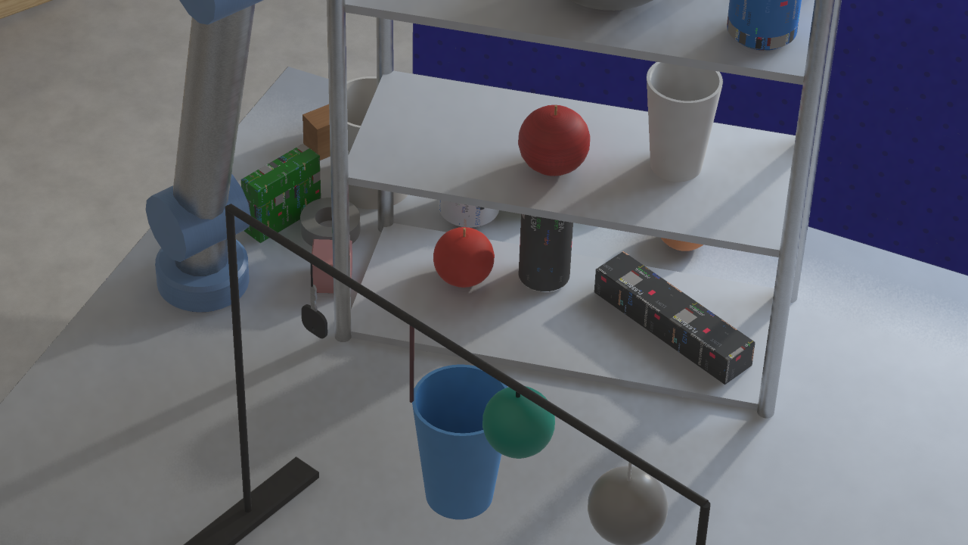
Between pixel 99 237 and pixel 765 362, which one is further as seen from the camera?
pixel 99 237

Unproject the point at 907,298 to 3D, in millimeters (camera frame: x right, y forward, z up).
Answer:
(437, 2546, -27)

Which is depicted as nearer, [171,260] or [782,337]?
[782,337]

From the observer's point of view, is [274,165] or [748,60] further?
[274,165]

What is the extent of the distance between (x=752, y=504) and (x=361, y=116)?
24.91 inches

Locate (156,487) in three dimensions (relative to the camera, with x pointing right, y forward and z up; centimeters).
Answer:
(-30.9, 232.9, -20.3)

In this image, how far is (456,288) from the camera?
252.8 cm

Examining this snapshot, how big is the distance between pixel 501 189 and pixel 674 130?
173mm

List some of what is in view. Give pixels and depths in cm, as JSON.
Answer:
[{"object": "ball", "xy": [627, 506], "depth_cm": 185.2}, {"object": "box", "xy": [282, 189], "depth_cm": 256.5}]

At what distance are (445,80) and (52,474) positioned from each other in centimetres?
54.5

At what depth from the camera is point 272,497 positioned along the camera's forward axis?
230.6 centimetres

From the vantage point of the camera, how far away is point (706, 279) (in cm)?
254.7

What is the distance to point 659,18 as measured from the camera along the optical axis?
86.58 inches

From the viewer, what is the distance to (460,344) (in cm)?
246.8

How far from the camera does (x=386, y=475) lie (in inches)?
92.37

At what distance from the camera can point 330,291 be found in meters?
2.529

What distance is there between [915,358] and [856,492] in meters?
0.200

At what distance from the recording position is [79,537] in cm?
228.0
